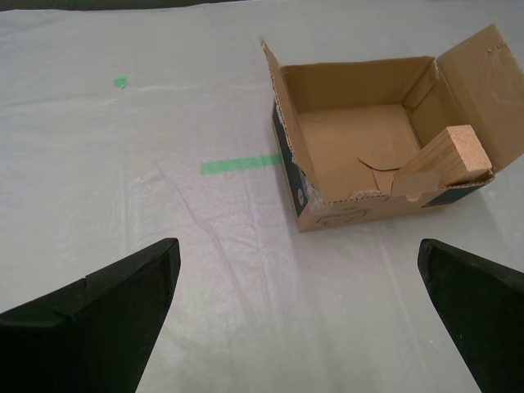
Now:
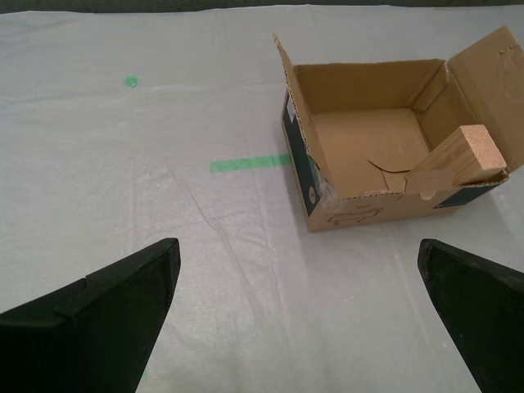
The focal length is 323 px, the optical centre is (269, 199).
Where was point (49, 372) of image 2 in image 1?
on the gripper
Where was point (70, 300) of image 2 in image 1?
on the gripper
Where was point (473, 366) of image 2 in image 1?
on the gripper
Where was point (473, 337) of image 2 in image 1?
on the gripper
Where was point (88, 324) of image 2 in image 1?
on the gripper
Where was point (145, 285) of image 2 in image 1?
on the gripper
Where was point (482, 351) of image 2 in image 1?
on the gripper
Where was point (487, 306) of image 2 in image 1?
on the gripper
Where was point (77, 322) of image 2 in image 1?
on the gripper
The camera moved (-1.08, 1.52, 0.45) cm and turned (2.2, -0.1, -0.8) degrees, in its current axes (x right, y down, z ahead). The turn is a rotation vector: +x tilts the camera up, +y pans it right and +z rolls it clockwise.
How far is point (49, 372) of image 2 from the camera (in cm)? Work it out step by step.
Same point in image 1: it moves with the camera, so can't triangulate
Depth by eye: about 5.2 cm
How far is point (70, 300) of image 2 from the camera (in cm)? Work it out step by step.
Same point in image 1: it moves with the camera, so can't triangulate
Depth by eye: about 6.3 cm
